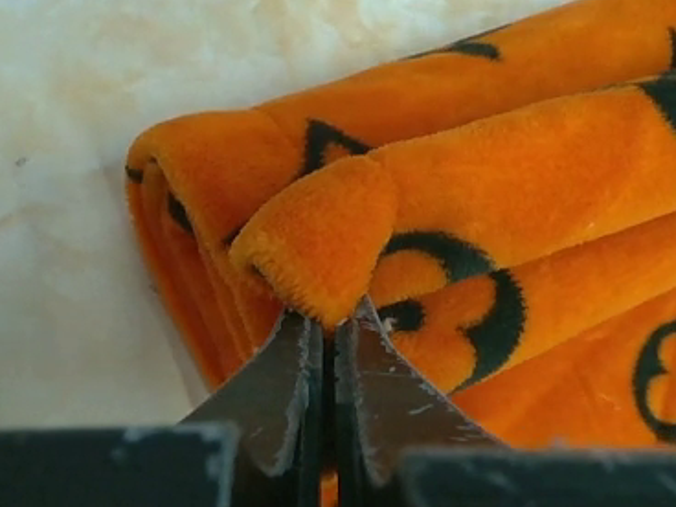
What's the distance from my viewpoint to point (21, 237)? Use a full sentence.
The distance from the camera to point (21, 237) is 22.0 centimetres.
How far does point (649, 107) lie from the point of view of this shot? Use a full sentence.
Point (649, 107) appears at a camera distance of 16.9 centimetres.
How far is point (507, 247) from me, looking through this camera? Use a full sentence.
The range from the camera to point (507, 247) is 15.4 centimetres.
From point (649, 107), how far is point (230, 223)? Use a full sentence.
As the crow flies, point (649, 107) to point (230, 223) is 10.3 centimetres.
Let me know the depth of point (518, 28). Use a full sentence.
The range from the camera to point (518, 28) is 22.5 centimetres.
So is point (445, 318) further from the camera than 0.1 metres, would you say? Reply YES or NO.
YES
